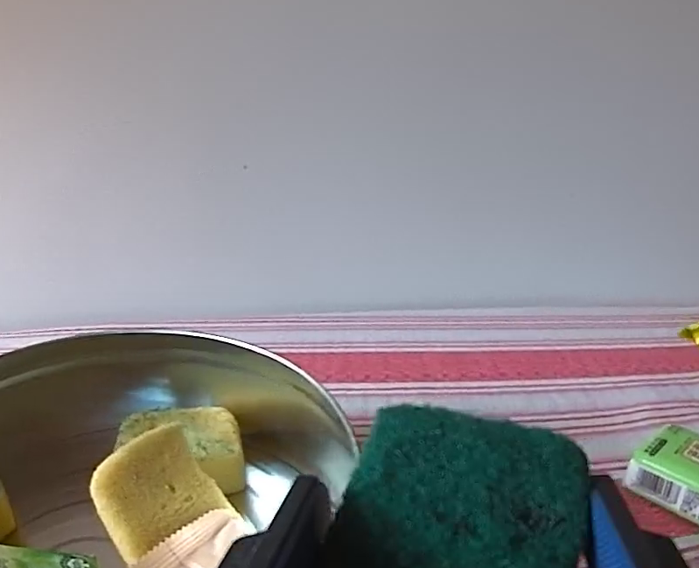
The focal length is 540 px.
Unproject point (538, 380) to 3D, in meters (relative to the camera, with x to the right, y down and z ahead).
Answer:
(0.131, 0.066, 0.350)

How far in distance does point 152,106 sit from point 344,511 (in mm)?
429

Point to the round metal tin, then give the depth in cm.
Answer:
(327, 406), 20.9 cm

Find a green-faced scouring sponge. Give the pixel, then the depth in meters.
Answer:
(457, 557), 0.090 meters

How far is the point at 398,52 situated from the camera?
0.42 meters

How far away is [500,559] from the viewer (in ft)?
0.29

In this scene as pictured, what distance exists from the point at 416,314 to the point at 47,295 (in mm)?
371

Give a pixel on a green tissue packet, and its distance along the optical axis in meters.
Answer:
(694,474), 0.198 meters

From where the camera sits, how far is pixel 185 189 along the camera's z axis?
1.506ft

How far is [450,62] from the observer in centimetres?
42.8

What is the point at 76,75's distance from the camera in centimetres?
42.4

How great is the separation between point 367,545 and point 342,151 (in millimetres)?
392

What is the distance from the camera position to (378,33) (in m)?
0.42

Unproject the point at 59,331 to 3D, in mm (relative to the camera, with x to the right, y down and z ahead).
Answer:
(-291, 37, 474)

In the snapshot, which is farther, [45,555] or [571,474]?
[45,555]

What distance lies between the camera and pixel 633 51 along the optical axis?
0.42 m

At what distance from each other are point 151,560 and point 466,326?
0.34m

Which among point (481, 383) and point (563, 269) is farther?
point (563, 269)

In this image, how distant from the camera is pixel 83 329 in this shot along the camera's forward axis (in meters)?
0.47

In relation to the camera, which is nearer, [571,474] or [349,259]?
[571,474]
